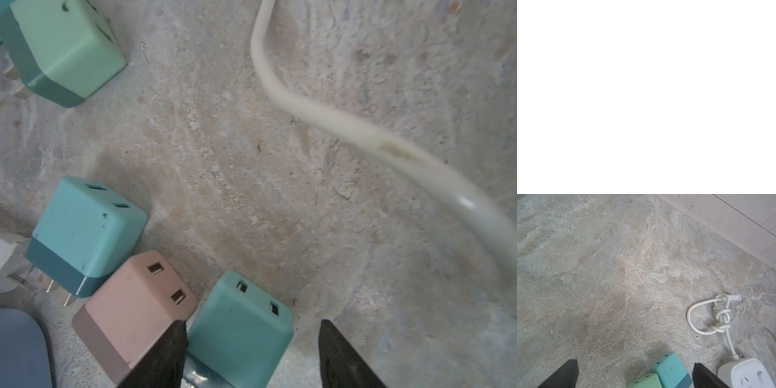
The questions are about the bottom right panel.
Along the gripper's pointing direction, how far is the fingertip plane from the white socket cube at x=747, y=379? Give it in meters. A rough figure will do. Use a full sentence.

The approach-axis offset between the TCP and the white socket cube at x=747, y=379 is 0.07 m.

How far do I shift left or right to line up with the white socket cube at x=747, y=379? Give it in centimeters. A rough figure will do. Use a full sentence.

Measured sideways from the fingers, the position of the white socket cube at x=747, y=379 is 19 cm right.

